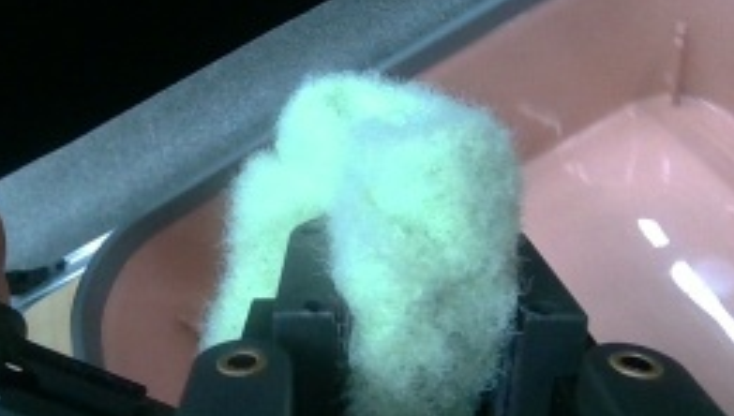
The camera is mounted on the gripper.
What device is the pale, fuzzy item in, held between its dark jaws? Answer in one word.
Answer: Gripper
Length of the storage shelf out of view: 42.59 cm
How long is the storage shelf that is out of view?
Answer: The storage shelf is 42.59 cm long.
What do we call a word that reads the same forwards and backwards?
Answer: A word that reads the same in both directions is called a palindrome.
what depth is the spot at pixel <468, 234> at
(Unit: centimeters) Return JSON.
Answer: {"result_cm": 7.7}
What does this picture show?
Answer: A black gripper holds a pale, greenish-white fuzzy item in front of a glossy pink container with a grey rim.
How far is the spot at pixel <690, 321> from me, looking through this camera (centimeters)? Return JSON.
Answer: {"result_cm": 22.2}
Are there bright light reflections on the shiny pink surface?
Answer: Yes, bright reflections show on the shiny pink surface.
